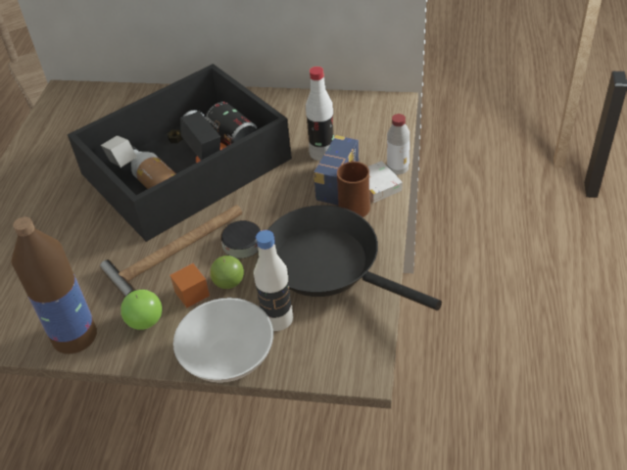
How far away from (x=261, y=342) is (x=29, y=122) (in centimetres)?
96.6

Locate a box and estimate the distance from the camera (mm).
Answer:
(330, 166), 1710 mm

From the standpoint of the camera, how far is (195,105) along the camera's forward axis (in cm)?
196.8

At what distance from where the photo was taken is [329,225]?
5.556ft

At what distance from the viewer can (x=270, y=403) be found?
7.280 ft

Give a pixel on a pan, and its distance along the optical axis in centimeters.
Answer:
(332, 253), 164.4 centimeters

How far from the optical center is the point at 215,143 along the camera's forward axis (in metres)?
1.726

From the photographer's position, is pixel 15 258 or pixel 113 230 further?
pixel 113 230

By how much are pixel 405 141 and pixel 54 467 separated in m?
1.280

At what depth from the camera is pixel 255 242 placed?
163.9 cm

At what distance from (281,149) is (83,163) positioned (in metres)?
0.450

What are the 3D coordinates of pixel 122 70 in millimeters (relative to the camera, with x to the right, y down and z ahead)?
(-505, -435, 2100)

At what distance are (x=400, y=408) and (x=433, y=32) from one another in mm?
1901

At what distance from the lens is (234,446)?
2135 mm

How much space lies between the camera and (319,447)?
2.116 meters

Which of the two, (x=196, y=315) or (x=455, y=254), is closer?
(x=196, y=315)

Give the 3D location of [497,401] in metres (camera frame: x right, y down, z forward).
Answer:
(0.506, 0.460, 2.180)

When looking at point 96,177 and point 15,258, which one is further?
point 96,177

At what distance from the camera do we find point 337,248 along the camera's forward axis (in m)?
1.653
